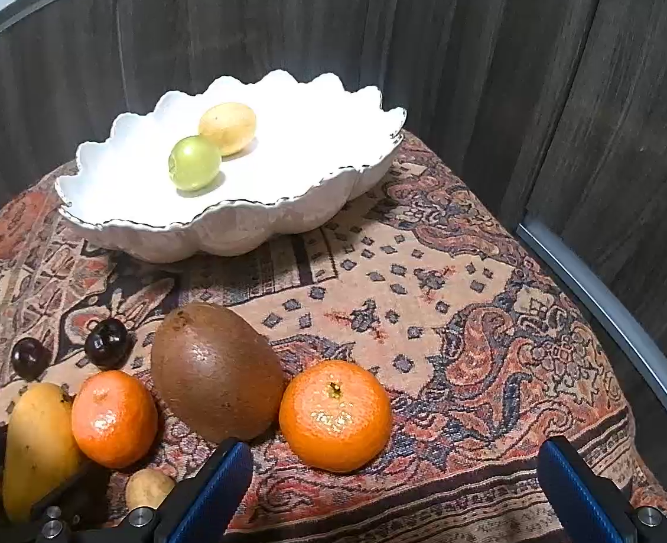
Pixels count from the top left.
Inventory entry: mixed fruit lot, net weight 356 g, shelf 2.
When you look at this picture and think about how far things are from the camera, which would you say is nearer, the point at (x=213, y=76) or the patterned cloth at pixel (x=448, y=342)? The patterned cloth at pixel (x=448, y=342)
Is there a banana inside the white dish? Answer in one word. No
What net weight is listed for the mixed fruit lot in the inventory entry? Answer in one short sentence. The listed net weight is 356 g.
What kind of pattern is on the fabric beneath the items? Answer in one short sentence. The fabric has an ornate paisley pattern with small diamond shapes.
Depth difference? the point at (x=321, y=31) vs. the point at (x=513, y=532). 40 centimeters
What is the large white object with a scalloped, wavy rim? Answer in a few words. A shallow oval bowl
